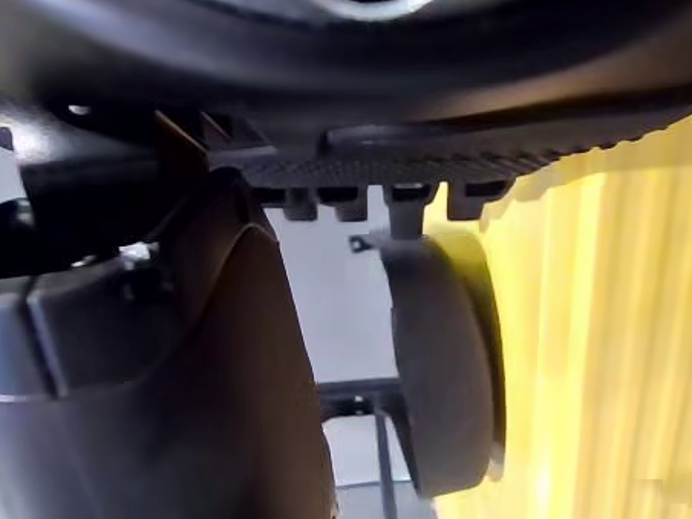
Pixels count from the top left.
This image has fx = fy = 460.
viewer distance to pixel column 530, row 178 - 5.5 inches.
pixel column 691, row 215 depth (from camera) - 4.2 inches.
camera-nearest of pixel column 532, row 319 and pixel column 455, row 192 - Pixel column 455, row 192.
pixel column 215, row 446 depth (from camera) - 2.4 inches.
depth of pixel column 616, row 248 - 4.3 inches.
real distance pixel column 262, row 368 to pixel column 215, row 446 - 0.6 inches.
